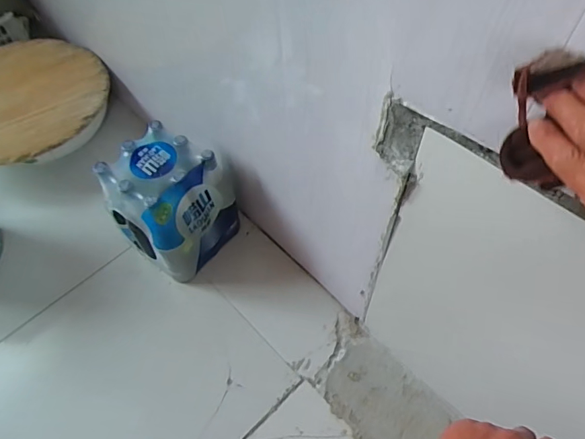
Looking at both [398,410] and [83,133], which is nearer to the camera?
[398,410]

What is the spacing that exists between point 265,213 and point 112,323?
0.44m

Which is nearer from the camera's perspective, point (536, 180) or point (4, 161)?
point (536, 180)

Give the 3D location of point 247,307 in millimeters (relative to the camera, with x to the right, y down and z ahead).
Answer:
(-100, 196, 1000)

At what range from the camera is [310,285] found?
3.283ft

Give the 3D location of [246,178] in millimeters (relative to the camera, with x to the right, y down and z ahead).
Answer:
(-107, -94, 1039)

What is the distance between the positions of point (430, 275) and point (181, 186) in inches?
21.21

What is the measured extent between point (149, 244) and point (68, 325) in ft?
0.95

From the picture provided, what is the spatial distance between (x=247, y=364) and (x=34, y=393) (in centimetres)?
47.4

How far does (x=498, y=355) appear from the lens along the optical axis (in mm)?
909

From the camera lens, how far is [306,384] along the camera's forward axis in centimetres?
88.5

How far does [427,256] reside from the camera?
0.94m

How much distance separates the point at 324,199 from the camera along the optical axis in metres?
1.03

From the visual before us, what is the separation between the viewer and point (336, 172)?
105.2 cm

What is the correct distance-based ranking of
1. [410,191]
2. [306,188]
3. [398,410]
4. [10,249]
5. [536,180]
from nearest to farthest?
[536,180]
[410,191]
[398,410]
[306,188]
[10,249]

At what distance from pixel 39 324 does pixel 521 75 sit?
101.7cm

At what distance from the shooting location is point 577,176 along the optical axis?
308mm

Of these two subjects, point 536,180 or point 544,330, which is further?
point 544,330

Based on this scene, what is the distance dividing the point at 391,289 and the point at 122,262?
0.61 metres

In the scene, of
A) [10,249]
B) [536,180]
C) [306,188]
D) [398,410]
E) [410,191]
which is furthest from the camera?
[10,249]

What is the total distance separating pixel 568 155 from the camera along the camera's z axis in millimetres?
311

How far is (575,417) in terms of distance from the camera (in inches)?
33.18

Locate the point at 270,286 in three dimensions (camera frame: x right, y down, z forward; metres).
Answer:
(-0.050, 0.152, 1.022)
